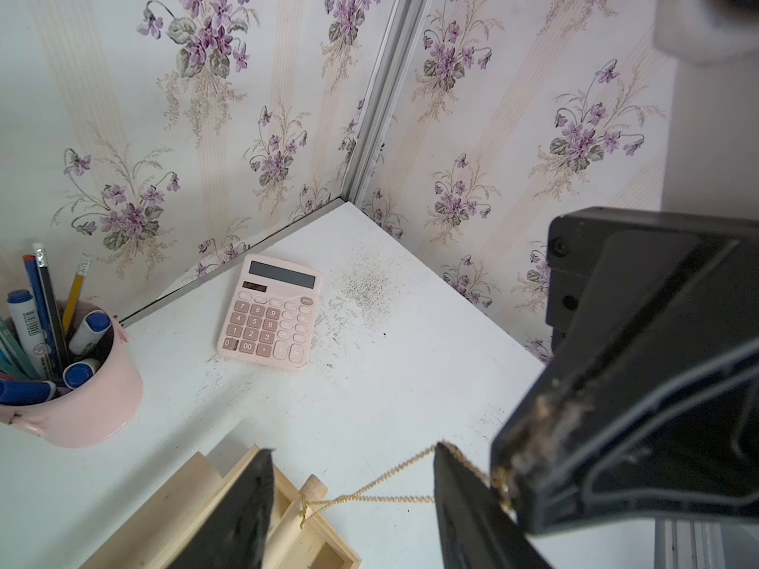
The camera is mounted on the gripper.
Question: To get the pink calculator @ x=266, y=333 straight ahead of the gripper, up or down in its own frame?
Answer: down

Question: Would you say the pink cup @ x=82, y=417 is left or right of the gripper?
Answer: left

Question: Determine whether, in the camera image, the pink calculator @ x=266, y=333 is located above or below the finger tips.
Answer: Above.

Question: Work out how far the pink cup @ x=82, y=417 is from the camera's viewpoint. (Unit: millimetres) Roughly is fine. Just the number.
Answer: 280

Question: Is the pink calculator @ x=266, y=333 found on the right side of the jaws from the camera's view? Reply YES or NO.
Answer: NO.

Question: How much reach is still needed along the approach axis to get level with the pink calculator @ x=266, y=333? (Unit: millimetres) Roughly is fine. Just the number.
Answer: 297

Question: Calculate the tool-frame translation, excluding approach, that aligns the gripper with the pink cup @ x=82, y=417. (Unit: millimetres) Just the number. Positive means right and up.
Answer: [-243, -139]

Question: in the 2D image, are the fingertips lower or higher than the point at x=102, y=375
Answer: Lower.

